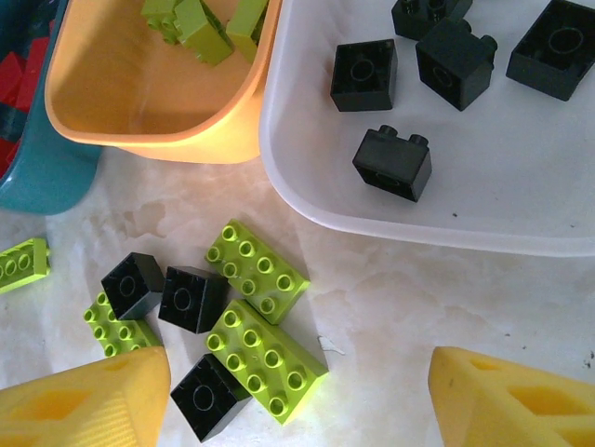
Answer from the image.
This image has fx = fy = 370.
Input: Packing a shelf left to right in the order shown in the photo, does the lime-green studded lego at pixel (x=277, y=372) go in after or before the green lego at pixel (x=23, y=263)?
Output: after
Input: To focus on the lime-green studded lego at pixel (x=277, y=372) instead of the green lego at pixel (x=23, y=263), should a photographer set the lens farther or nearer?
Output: nearer
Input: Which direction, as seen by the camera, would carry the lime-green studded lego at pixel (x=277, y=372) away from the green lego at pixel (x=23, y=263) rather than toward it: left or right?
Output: right
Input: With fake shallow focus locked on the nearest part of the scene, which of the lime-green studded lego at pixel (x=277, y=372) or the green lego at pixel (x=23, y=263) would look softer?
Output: the green lego
